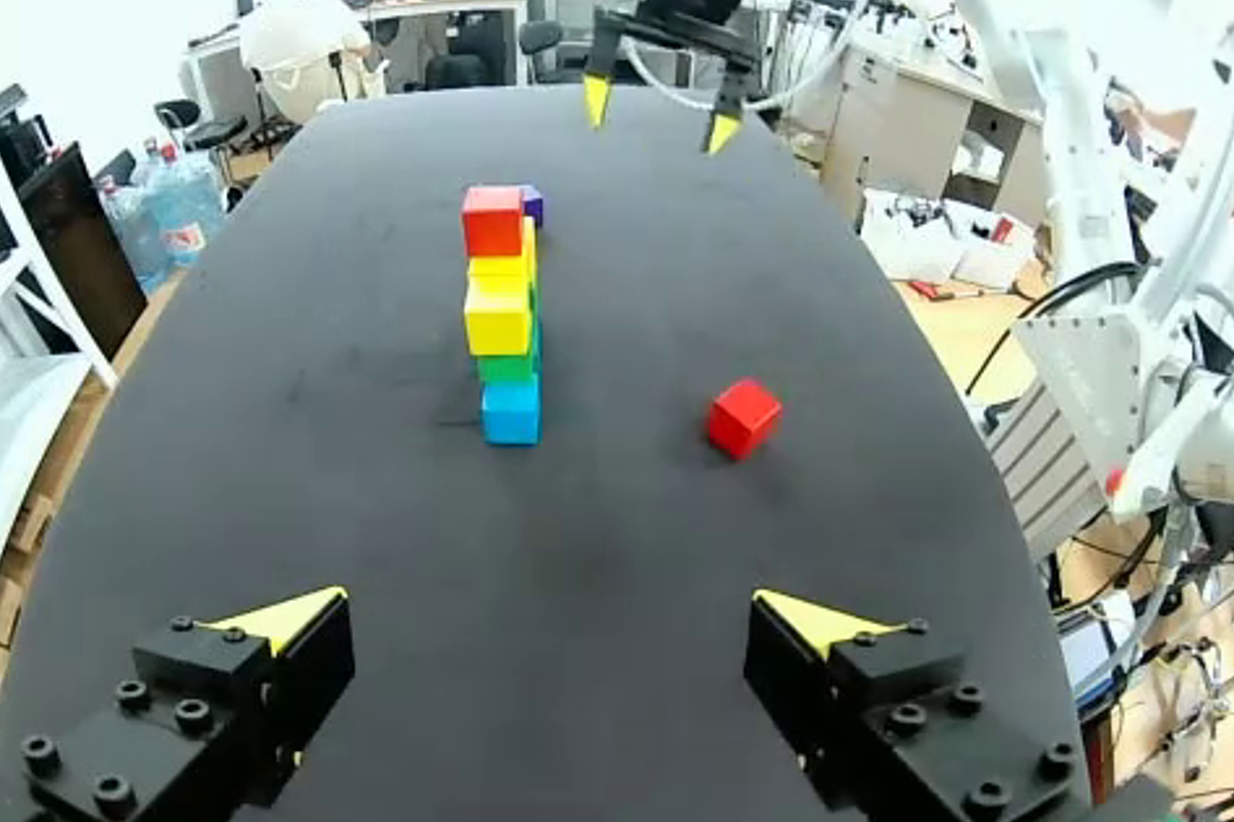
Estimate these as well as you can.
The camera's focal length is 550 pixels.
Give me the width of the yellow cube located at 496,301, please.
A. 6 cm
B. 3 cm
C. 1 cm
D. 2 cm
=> B.
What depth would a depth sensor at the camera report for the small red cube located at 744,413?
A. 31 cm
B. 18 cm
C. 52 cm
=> A.
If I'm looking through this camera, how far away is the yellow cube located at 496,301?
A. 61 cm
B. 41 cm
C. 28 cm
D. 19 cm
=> C.
